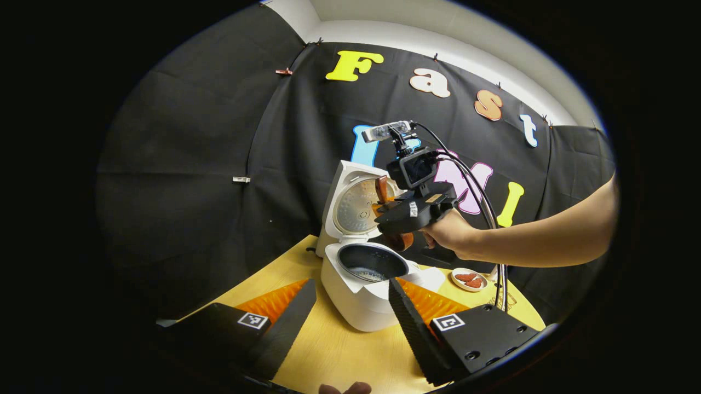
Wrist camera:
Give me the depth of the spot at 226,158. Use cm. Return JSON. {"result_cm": 63.0}
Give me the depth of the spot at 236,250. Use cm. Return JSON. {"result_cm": 78.0}
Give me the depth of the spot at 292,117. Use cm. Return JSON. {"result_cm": 78.3}
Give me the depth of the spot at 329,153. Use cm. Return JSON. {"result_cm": 79.9}
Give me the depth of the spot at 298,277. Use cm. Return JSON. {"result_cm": 46.2}
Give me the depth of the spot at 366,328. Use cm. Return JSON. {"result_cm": 27.7}
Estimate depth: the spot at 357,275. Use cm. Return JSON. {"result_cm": 35.3}
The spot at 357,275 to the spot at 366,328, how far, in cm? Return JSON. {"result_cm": 14.4}
